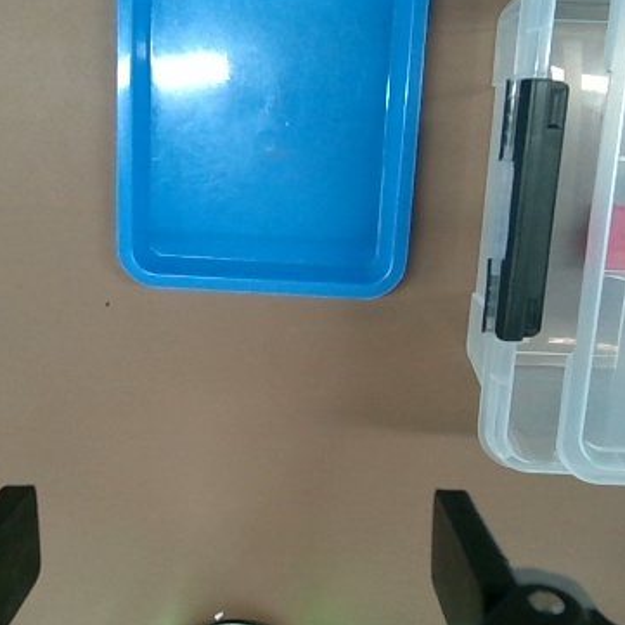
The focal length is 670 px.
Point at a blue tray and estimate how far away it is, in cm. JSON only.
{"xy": [274, 16], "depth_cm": 58.9}
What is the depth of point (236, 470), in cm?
68.7
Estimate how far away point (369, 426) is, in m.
0.672
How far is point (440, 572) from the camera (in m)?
0.144
